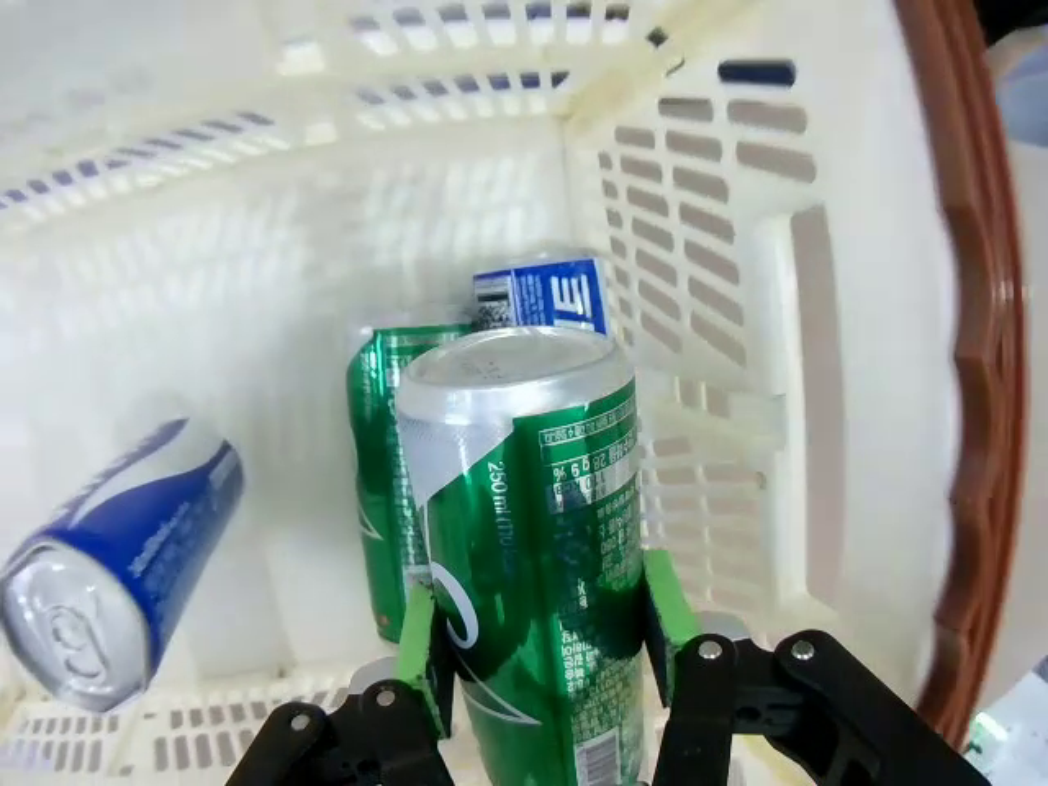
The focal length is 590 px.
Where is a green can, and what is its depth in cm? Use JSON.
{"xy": [528, 559], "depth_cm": 10.9}
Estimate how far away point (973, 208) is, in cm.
7.9
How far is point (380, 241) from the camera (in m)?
0.24
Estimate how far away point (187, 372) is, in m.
0.23
